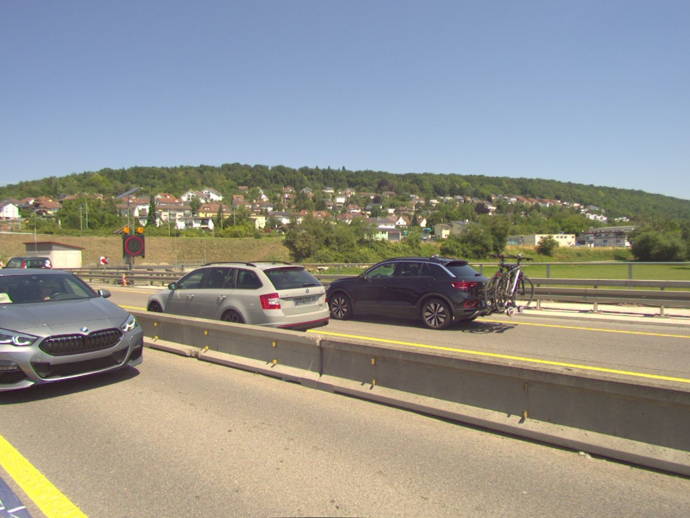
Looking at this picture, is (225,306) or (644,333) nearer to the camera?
(225,306)

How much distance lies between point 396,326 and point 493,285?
7.40 ft

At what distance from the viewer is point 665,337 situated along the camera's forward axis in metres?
8.20

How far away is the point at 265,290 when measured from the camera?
276 inches

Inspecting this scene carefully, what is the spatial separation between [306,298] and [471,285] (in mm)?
3607

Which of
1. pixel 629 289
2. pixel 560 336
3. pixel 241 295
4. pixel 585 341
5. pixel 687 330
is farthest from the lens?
pixel 629 289

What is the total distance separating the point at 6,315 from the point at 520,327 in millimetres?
9104

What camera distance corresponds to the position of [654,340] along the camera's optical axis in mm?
7828

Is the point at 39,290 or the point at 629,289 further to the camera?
the point at 629,289

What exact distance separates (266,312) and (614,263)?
1003 centimetres

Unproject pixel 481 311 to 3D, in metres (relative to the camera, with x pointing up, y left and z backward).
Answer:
(-1.02, -2.73, -8.78)

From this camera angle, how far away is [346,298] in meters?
7.77

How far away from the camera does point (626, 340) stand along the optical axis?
7872mm

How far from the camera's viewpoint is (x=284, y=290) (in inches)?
269

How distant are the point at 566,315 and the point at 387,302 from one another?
4550mm

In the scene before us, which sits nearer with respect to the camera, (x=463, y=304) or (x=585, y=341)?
(x=585, y=341)

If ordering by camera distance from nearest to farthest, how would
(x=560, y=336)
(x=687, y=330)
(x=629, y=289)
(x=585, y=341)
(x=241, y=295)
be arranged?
1. (x=241, y=295)
2. (x=585, y=341)
3. (x=560, y=336)
4. (x=687, y=330)
5. (x=629, y=289)

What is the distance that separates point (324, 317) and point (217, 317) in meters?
2.09

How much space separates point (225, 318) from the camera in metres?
7.49

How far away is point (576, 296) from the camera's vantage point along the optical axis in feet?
36.6

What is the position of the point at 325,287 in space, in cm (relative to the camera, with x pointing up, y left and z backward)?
(-47, 33, -723)

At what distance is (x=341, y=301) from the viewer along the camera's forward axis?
7.51 m

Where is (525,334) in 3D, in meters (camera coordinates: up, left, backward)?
(-1.41, -3.44, -8.45)
